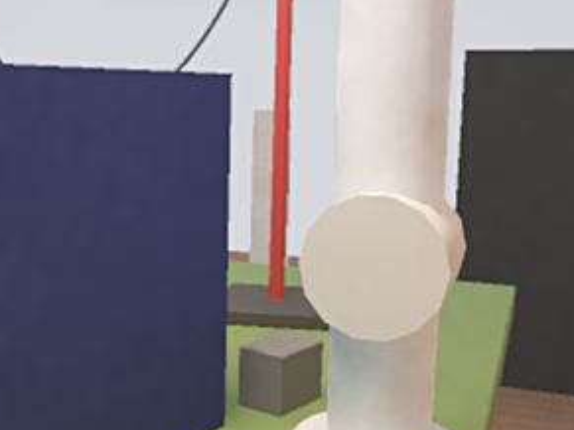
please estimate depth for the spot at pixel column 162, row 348 Around 48.8 cm.
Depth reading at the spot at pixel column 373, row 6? Around 40.3 cm.
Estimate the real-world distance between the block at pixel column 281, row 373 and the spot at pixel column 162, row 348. Around 10.5 cm.
